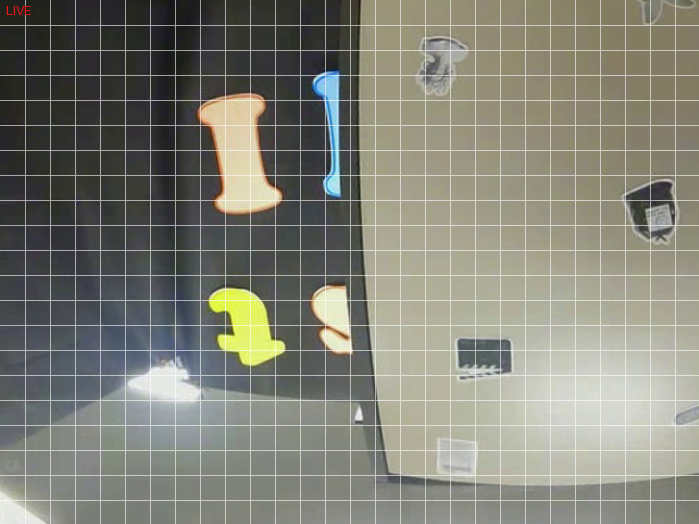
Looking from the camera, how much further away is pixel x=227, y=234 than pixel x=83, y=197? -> 17.9 cm
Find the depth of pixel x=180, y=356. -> 126.5 cm
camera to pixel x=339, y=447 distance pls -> 144.9 cm
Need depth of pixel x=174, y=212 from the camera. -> 102.2 cm
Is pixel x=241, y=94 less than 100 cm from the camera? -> Yes
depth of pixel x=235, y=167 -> 93.8 cm
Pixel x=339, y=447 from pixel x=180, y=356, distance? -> 63.4 cm
